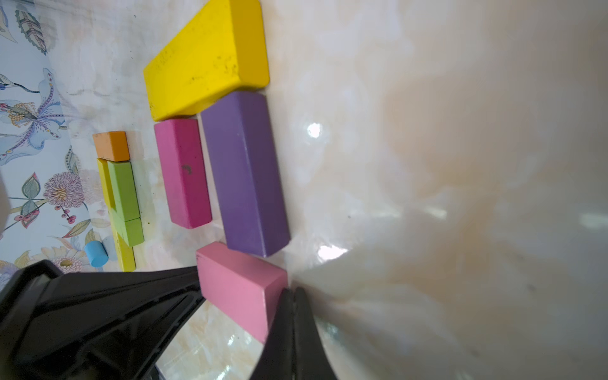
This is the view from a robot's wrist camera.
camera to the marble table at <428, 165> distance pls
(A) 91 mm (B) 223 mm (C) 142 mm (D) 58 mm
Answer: (D)
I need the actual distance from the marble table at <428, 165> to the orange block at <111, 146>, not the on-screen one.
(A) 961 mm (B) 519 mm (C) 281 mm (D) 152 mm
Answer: (C)
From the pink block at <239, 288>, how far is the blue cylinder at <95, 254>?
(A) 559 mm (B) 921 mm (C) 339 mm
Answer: (A)
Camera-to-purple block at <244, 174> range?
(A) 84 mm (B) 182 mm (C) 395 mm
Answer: (A)
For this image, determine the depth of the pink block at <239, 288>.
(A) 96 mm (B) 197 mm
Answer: (A)
